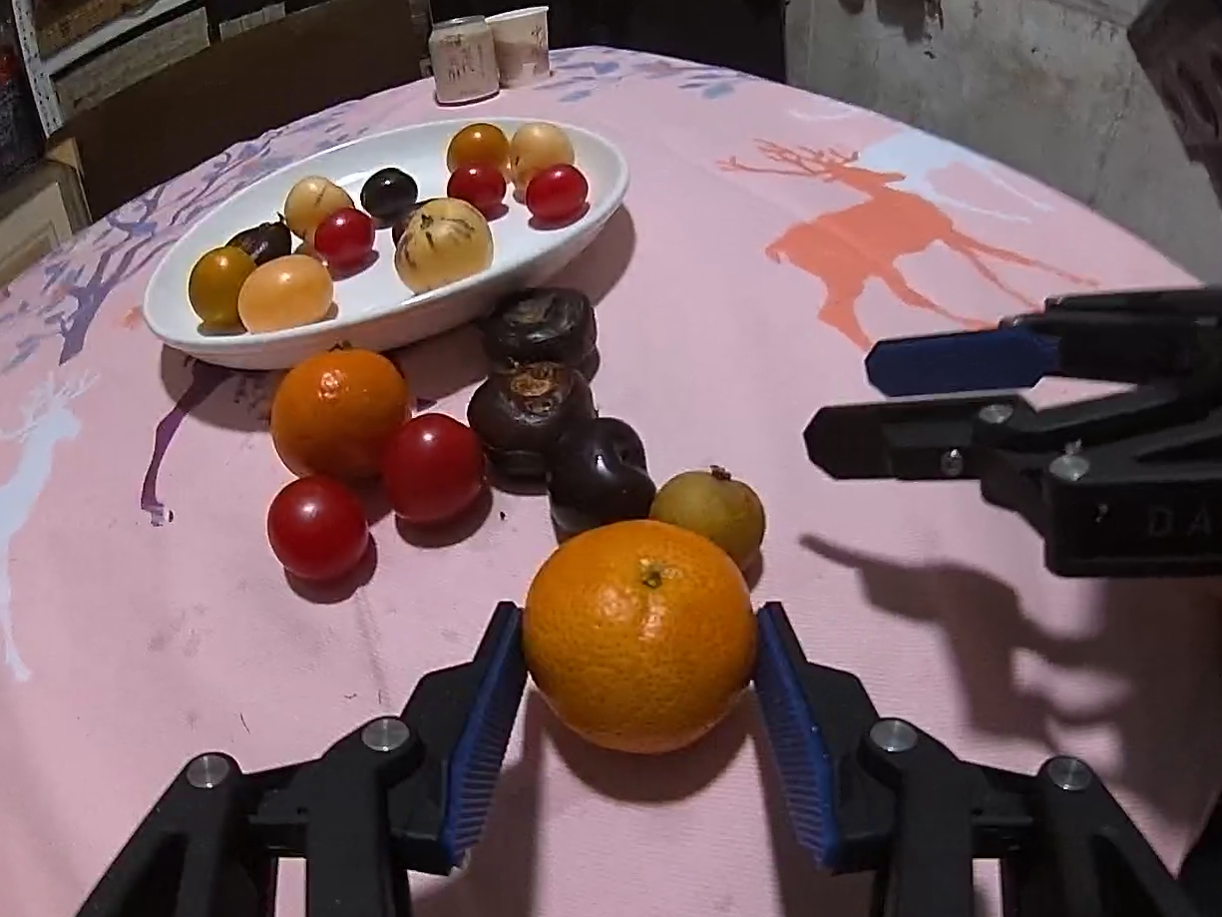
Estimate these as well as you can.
Suppose both were swapped for identical balls at the same spots. Which ball would appear tinier, the mandarin located at column 637, row 614 or the paper cup?

The paper cup

If the camera were focused on the mandarin located at column 637, row 614, would switching to the paper cup mean focusing nearer?

No

